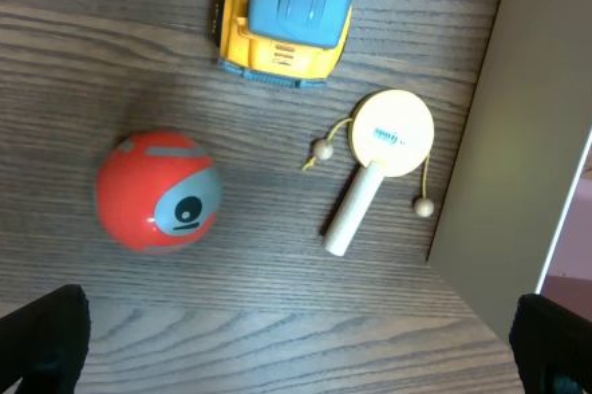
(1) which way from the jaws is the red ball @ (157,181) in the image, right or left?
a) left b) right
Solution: a)
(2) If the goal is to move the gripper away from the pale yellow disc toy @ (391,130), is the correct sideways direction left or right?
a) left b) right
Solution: a)
